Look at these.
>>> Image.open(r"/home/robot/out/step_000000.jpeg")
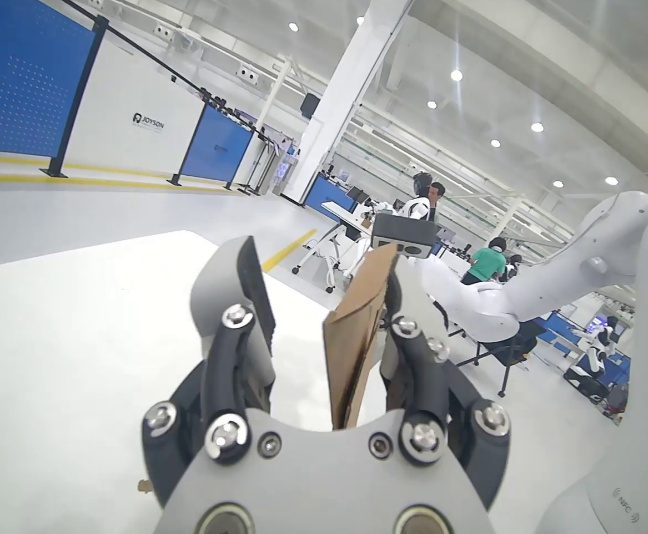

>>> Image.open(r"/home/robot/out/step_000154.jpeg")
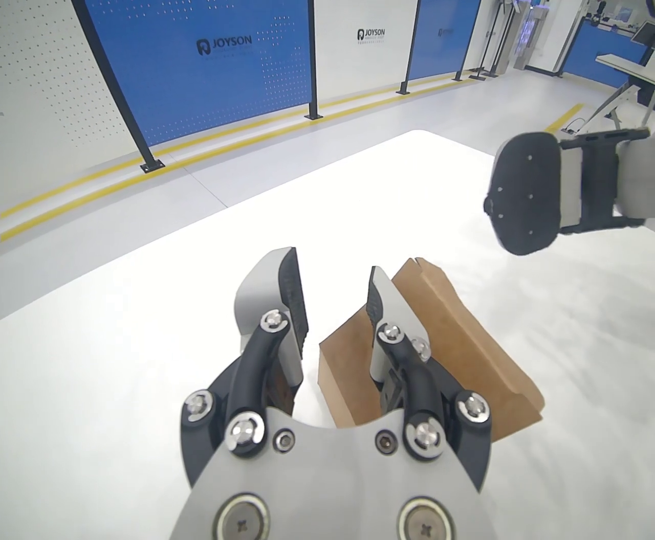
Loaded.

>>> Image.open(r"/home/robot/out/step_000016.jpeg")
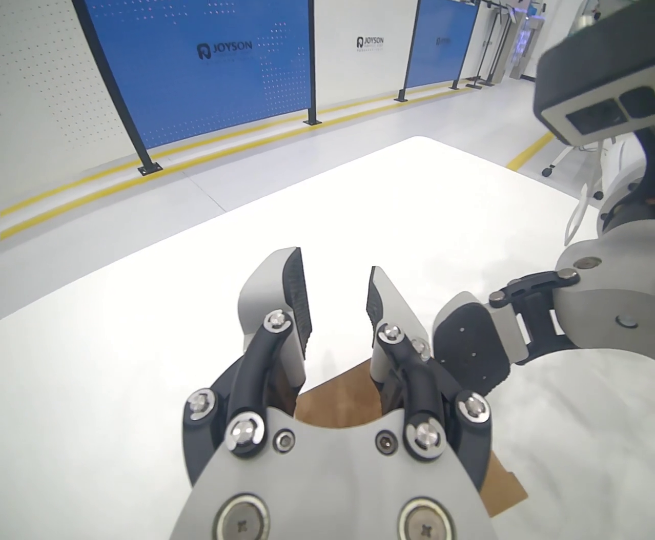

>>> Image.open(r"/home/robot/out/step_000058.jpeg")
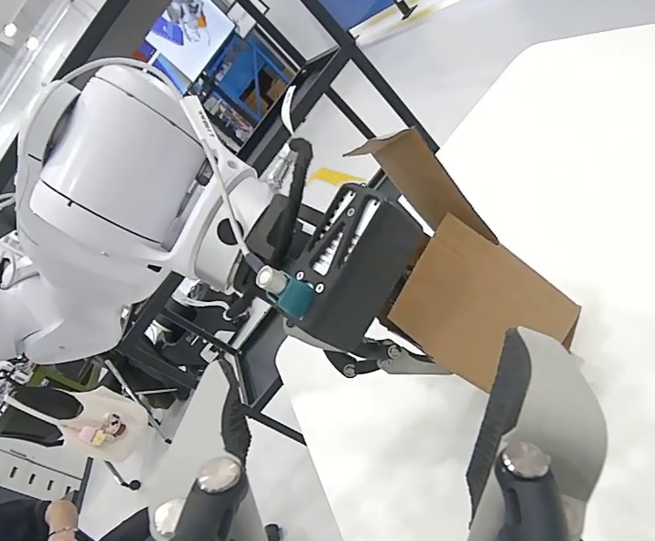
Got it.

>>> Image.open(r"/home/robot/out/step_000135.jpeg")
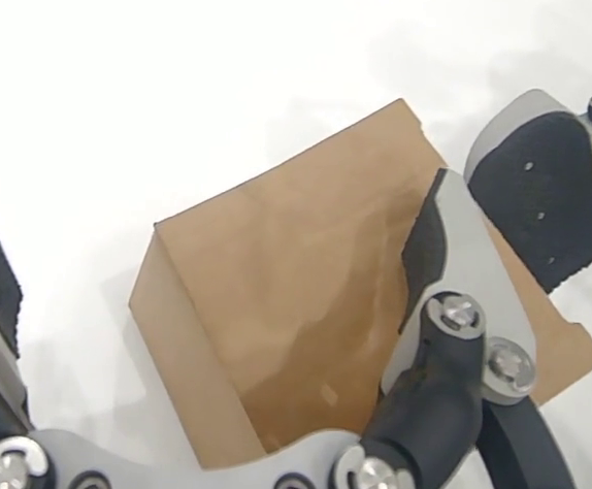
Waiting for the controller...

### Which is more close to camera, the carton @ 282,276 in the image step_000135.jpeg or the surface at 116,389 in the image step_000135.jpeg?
The carton @ 282,276 in the image step_000135.jpeg, it seems.

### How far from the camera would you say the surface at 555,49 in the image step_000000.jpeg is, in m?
3.431 m from the camera.

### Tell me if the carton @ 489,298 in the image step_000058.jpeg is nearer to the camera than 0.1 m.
No

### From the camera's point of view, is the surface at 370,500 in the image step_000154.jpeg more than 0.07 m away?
No

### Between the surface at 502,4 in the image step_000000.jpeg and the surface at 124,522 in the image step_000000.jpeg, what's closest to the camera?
That would be the surface at 124,522 in the image step_000000.jpeg.

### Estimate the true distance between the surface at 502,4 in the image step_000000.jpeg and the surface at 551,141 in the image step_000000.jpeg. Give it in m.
Straight line: 2.670 m.

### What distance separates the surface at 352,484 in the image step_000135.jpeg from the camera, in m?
Maybe 0.066 m.

